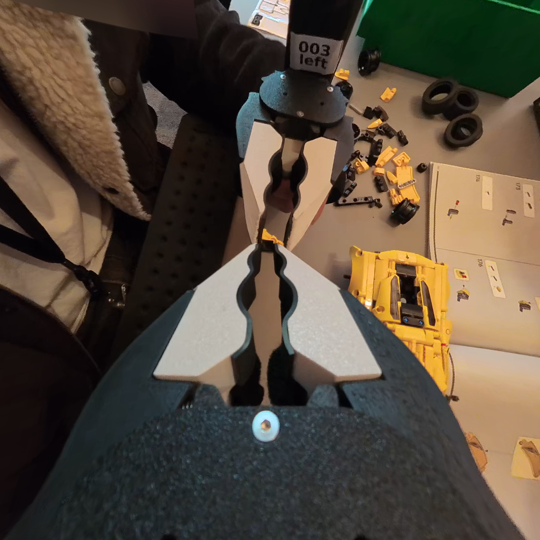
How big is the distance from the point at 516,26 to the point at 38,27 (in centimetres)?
51.6

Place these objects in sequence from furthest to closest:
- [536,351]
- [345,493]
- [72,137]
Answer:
[536,351] → [72,137] → [345,493]

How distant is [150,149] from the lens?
0.307m

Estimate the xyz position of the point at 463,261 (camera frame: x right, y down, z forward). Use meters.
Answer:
(0.268, -0.011, 0.314)

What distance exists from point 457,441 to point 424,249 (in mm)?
332

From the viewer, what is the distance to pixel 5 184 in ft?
0.567

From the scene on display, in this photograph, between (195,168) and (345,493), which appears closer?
(345,493)

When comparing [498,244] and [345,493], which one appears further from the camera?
[498,244]

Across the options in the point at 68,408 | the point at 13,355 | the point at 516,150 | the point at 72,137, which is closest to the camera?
the point at 13,355

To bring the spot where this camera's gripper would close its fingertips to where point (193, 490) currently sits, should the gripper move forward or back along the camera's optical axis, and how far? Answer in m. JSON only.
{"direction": "back", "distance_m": 0.111}

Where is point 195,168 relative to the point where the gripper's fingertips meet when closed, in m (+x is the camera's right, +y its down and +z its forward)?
(-0.100, -0.122, 0.152)

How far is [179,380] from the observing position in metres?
0.063

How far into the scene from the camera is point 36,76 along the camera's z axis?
0.160m

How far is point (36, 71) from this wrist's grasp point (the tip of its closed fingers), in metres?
0.204

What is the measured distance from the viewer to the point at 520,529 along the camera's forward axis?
10.17 inches

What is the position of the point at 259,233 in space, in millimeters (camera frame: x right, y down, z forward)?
(-7, -25, 152)

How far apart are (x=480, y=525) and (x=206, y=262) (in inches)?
10.82

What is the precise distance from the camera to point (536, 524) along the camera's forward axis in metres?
0.260

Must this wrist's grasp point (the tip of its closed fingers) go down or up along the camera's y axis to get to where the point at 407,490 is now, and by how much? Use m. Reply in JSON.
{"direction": "down", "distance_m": 0.055}

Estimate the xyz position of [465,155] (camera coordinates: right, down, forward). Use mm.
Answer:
(307, -179, 356)

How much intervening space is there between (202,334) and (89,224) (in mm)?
303

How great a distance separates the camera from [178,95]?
320 mm

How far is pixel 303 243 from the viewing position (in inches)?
12.39

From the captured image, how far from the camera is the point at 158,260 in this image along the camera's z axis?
278 millimetres

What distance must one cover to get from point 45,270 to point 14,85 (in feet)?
0.516

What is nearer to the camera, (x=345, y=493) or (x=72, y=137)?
(x=345, y=493)

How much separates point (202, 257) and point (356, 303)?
229 millimetres
